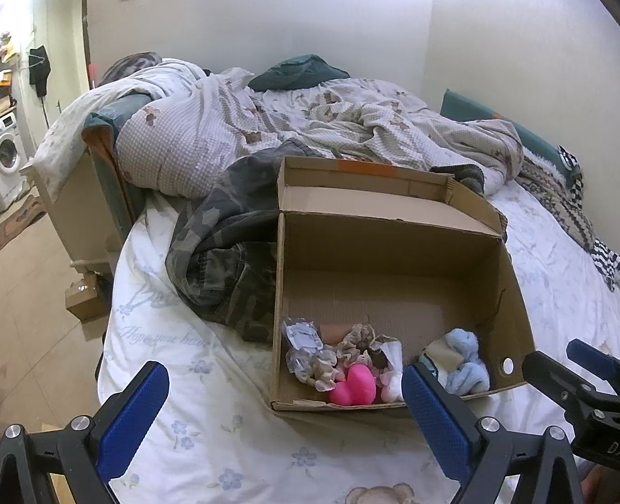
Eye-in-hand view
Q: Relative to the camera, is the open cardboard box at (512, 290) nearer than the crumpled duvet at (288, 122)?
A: yes
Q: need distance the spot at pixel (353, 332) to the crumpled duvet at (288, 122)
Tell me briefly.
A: approx 74.4cm
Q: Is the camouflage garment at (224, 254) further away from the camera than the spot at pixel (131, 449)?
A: yes
